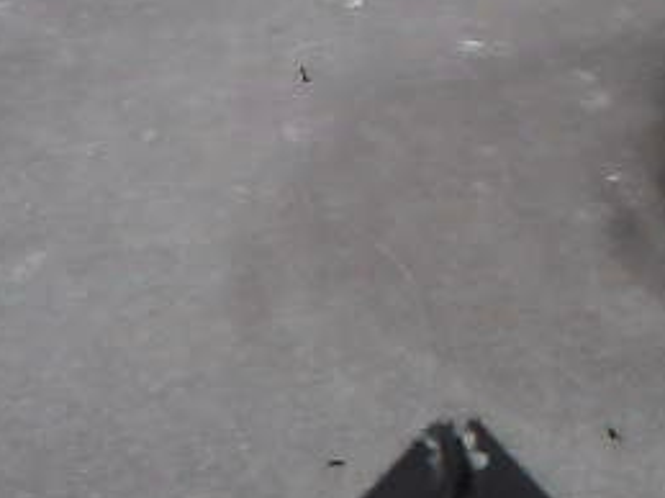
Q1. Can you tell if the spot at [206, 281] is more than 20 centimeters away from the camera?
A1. Yes.

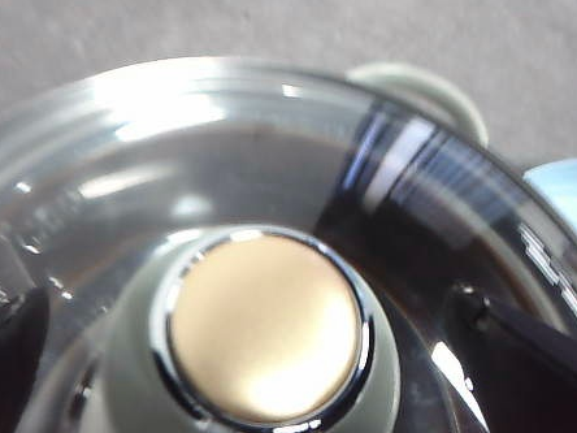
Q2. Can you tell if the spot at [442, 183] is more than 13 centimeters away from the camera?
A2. Yes.

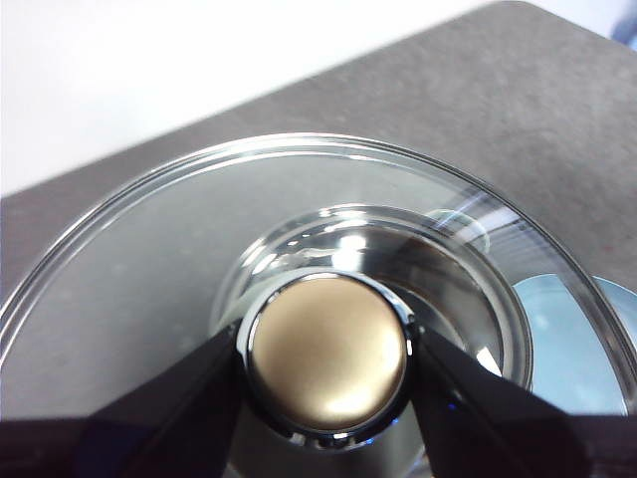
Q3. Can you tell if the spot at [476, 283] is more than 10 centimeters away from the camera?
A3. Yes.

